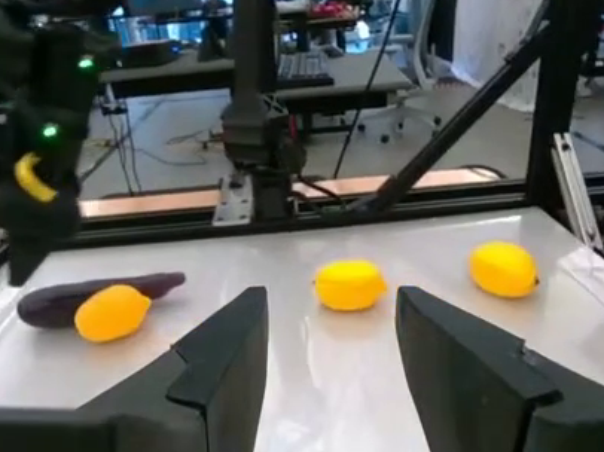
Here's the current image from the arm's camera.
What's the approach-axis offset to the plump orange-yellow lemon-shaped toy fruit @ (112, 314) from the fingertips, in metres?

0.308 m

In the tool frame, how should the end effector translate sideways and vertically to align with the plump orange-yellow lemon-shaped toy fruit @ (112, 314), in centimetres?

left 18.3 cm, down 17.5 cm

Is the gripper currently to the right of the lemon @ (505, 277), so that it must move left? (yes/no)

no

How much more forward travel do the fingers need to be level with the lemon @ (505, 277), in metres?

0.326 m

